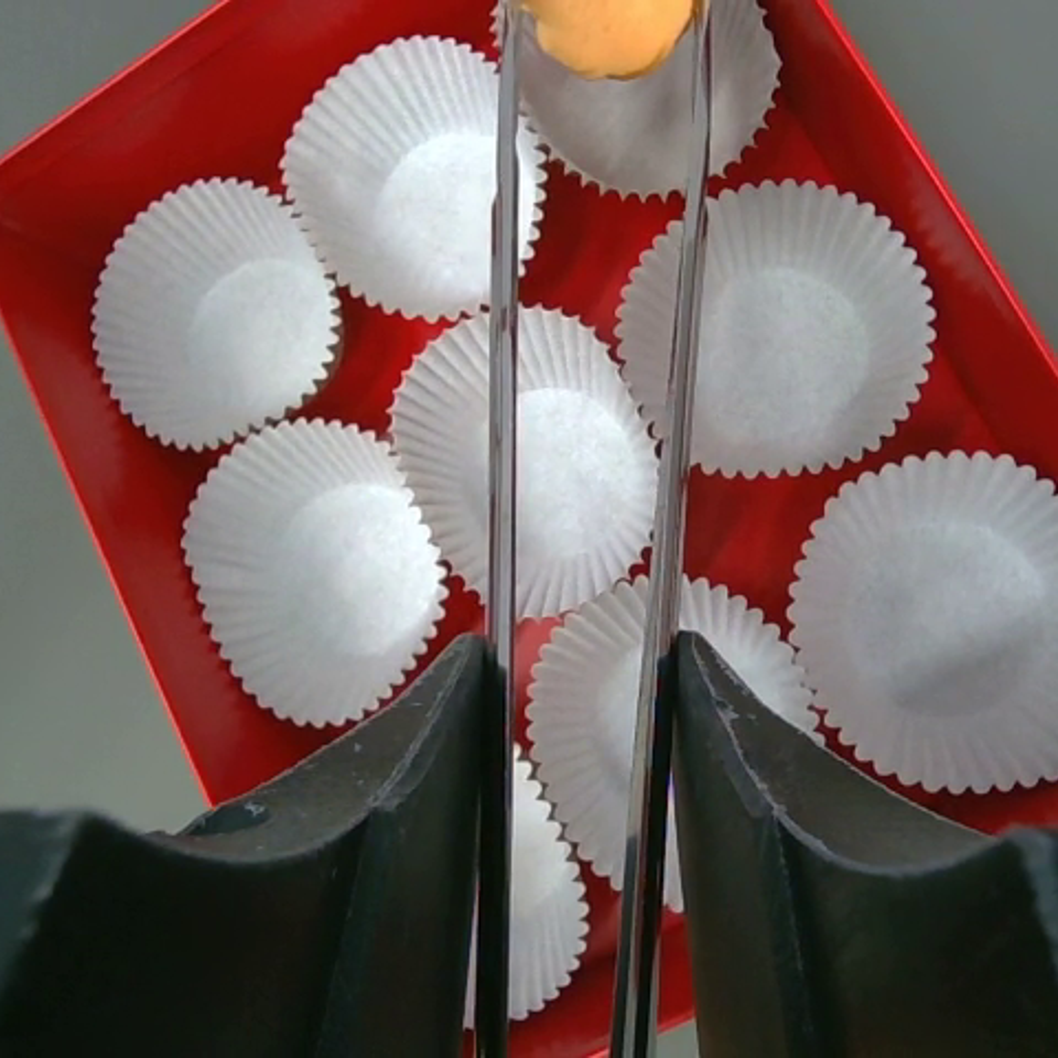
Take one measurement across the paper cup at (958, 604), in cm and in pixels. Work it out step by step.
Real size ≈ 7.6 cm
Opposite edges: (901, 466), (1034, 783)
Apparent size = sqrt((1034 - 901)^2 + (783 - 466)^2) = 344 px
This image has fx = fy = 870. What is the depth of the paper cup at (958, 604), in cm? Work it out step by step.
Depth = focal length * real size / apparent size = 870 * 7.6 / 344 = 19.2 cm
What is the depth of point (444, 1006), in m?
0.091
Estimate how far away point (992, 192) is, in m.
0.224
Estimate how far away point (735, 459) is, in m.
0.208
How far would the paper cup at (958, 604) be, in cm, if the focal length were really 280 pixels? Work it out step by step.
Depth = focal length * real size / apparent size = 280 * 7.6 / 344 = 6.2 cm
